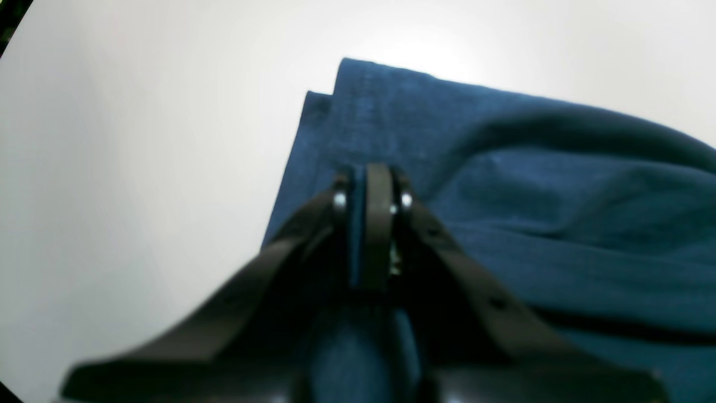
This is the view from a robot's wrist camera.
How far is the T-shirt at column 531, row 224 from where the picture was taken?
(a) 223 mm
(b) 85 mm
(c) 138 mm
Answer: c
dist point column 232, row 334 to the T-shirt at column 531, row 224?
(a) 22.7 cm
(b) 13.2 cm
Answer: b
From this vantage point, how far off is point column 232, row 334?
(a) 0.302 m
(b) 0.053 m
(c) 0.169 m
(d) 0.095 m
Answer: b
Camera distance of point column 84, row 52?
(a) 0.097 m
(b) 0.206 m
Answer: b
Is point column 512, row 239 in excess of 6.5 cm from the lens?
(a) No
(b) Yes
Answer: b
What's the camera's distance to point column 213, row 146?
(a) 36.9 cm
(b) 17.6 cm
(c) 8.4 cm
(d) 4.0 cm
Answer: b
